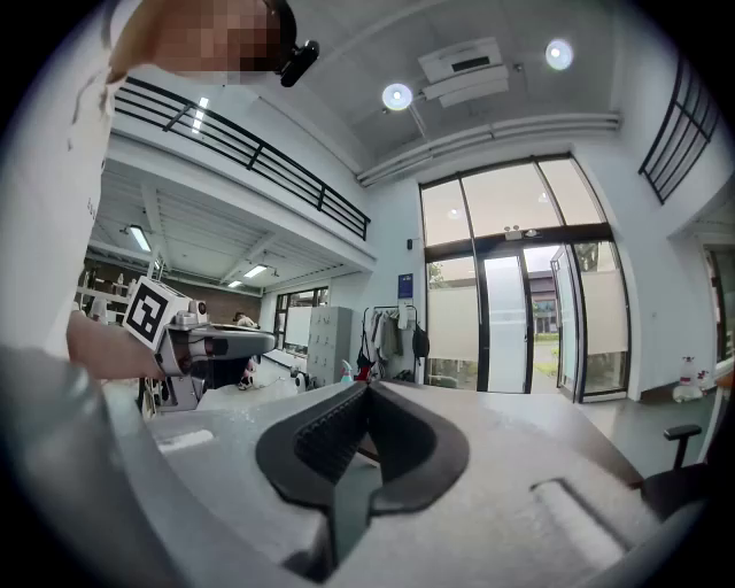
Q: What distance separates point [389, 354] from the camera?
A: 250.1 centimeters.
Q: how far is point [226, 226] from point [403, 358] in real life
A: 362.9 centimeters.
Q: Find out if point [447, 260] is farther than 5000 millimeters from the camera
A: No.
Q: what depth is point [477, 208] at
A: 272.5 centimeters.
